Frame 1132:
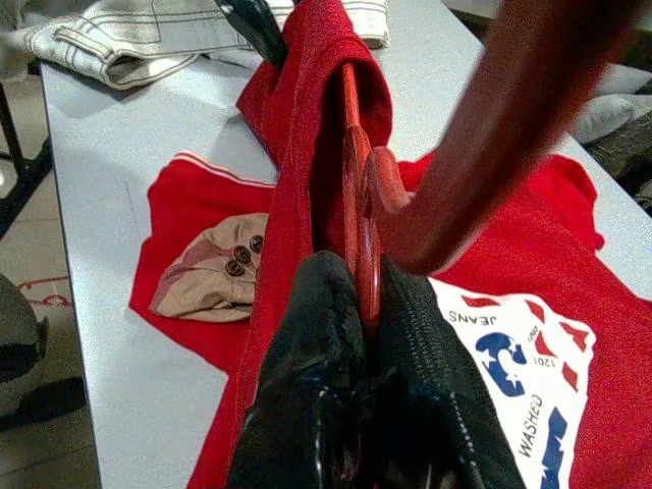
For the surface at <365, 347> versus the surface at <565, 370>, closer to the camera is the surface at <365, 347>.
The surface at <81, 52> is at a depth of 32.1 centimetres.
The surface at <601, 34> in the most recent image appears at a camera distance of 3.8 centimetres.
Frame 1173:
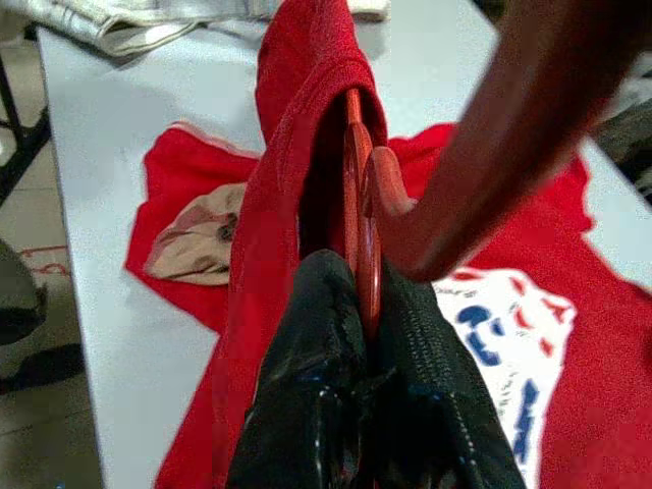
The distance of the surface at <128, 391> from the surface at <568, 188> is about 48.2 centimetres.
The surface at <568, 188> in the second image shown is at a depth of 46.9 centimetres.
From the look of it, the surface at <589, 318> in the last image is 32.0 centimetres from the camera.
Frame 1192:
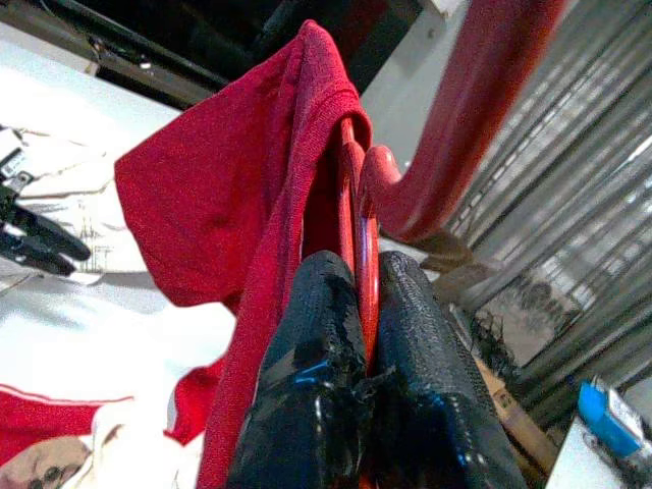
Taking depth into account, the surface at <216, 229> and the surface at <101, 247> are 30.0 centimetres apart.
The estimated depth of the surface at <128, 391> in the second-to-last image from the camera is 21.7 centimetres.
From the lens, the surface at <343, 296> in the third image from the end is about 6.8 centimetres away.
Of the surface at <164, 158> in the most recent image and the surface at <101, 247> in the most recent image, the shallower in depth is the surface at <164, 158> in the most recent image.
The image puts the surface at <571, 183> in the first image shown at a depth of 49.1 centimetres.
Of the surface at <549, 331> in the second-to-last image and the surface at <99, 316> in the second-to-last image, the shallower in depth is the surface at <99, 316> in the second-to-last image.
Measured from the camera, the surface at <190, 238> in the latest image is 31.4 centimetres away.
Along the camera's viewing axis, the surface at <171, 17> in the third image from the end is 39.7 centimetres out.
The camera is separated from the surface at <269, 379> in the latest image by 6.1 centimetres.
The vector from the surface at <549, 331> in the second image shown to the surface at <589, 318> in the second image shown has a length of 6.0 centimetres.
